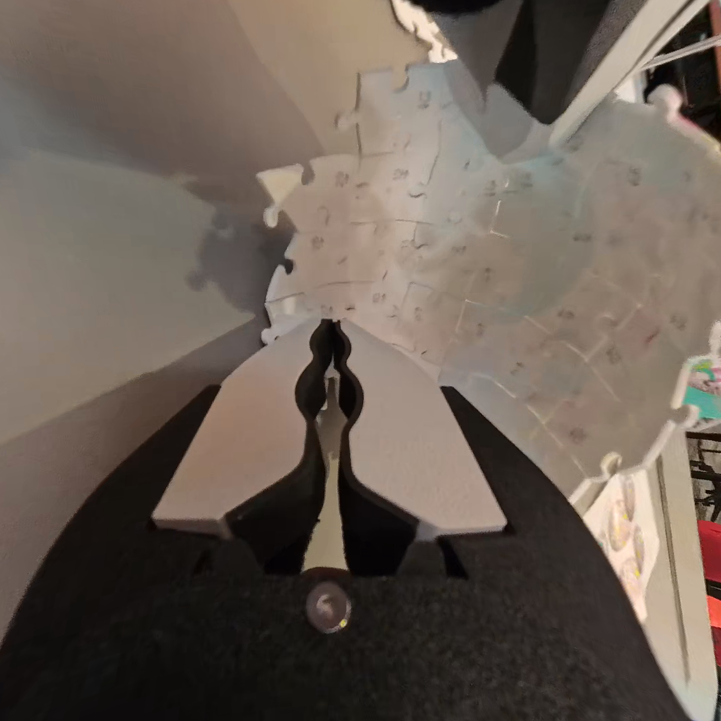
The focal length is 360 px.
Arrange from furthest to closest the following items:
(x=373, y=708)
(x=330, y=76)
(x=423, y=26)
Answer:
(x=423, y=26) > (x=330, y=76) > (x=373, y=708)

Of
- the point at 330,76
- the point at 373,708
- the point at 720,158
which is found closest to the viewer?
the point at 373,708

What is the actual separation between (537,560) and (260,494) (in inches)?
1.87

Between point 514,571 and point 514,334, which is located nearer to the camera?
point 514,571

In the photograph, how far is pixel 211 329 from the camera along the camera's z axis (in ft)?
0.381

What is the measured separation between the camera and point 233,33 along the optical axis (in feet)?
0.415

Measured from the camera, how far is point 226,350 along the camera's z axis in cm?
11.9

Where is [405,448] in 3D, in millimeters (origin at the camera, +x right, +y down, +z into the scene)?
(9, 19, 79)

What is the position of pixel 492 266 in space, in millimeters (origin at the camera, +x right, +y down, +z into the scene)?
(46, -34, 134)

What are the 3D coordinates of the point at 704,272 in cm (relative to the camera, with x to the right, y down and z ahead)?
(7.4, -1.9, 8.5)

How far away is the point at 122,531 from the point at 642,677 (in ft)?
0.254

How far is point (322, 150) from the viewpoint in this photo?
0.152 meters

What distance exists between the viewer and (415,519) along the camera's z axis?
2.58 inches

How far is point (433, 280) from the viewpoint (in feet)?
0.487

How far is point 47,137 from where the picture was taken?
0.291 ft

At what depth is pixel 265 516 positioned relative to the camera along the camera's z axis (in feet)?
0.213

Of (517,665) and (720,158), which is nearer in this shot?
(517,665)

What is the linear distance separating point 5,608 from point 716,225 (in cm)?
17.8

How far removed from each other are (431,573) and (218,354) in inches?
3.55

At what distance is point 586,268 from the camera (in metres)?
0.109

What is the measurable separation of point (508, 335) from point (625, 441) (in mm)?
46
